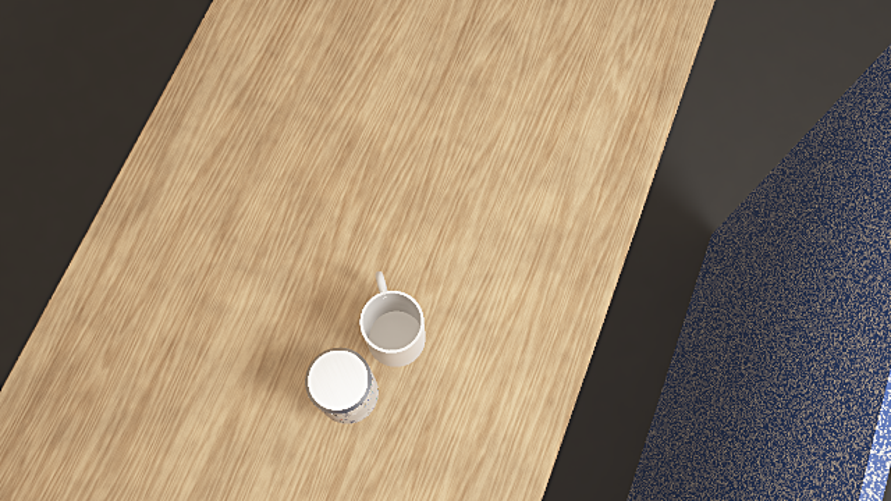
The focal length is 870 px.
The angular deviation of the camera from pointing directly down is 17 deg.
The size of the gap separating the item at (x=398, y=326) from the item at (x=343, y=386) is 0.017m.
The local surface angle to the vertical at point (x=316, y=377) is 89 deg.
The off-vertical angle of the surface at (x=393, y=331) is 90 deg.
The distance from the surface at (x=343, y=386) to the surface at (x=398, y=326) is 0.150m.
